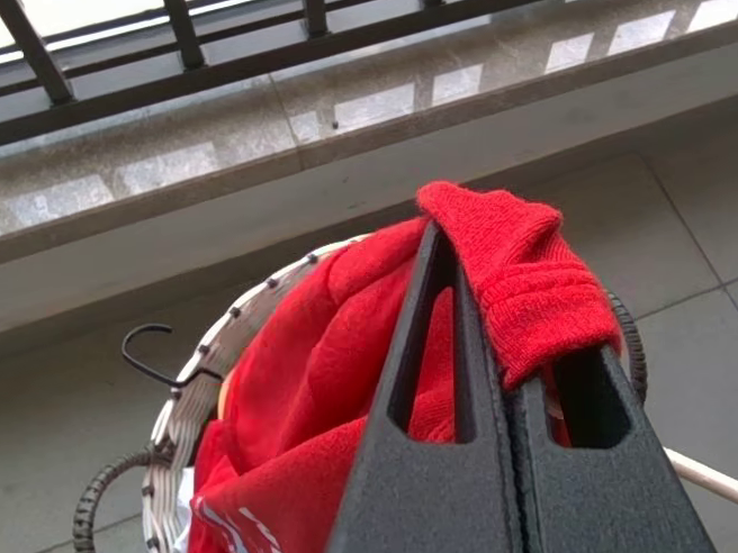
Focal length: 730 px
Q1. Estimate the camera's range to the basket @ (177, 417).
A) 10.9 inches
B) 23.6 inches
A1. B

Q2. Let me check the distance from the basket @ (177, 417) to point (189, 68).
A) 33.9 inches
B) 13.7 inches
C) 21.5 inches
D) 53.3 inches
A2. B

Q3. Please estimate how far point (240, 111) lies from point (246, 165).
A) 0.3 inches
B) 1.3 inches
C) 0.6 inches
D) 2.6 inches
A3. D

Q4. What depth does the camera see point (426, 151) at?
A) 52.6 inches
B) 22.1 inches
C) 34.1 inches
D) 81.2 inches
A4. C

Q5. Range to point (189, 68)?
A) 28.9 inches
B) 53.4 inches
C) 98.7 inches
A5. A

